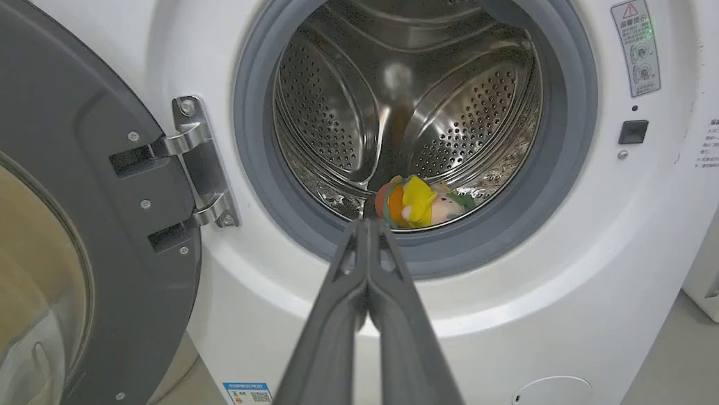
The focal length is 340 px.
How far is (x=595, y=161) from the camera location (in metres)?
0.319

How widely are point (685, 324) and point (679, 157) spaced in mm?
584

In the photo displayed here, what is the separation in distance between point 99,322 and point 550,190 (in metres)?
0.438

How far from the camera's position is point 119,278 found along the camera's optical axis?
29.8 centimetres

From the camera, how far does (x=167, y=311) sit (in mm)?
333

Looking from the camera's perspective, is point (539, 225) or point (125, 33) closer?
point (125, 33)

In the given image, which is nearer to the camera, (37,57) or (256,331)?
(37,57)

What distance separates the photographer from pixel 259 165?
0.349m

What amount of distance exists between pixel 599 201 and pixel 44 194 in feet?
1.596

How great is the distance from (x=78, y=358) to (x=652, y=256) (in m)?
0.564

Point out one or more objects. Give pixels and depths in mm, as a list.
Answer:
- grey-rubber porthole (558,106): 311 mm

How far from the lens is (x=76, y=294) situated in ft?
0.882

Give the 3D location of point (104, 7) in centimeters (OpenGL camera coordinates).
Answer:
(-20.3, 15.6, -27.2)

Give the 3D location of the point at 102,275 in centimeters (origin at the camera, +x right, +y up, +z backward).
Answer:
(-21.7, -6.2, -28.9)

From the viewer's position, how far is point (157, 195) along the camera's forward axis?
299mm

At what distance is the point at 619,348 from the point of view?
414 millimetres

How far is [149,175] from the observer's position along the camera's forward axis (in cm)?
29.0

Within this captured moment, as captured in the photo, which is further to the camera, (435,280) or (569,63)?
(435,280)
